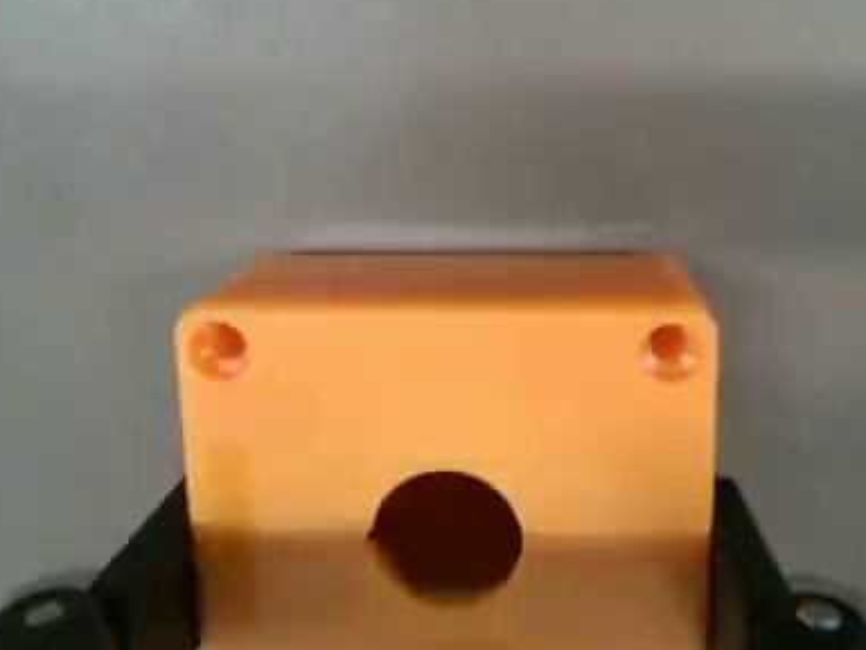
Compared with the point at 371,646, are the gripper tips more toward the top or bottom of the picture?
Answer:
top
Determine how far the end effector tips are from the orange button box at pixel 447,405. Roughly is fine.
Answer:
4cm
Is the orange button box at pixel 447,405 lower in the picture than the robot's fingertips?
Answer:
no
